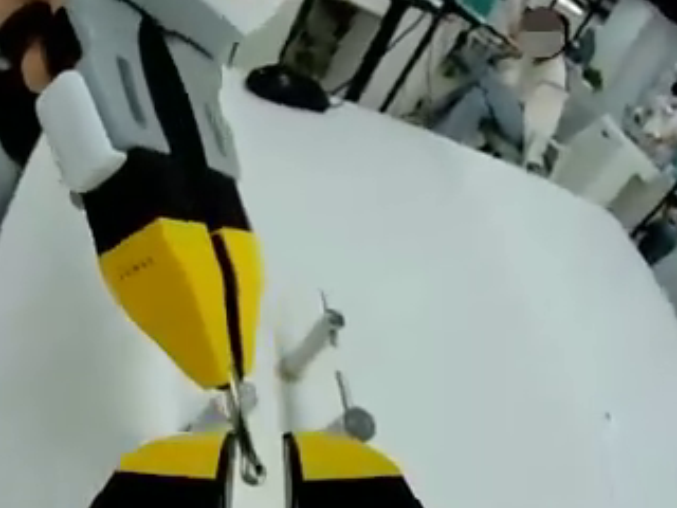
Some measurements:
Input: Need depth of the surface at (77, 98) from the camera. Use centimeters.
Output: 9.7 centimeters
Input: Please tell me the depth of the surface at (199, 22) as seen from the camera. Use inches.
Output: 5.7 inches
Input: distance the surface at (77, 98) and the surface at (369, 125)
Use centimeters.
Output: 52.5 centimeters
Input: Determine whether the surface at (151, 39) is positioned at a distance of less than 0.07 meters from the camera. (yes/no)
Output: No
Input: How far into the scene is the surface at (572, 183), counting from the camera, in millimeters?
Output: 3052 millimeters
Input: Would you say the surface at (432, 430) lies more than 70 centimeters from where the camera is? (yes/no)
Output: No
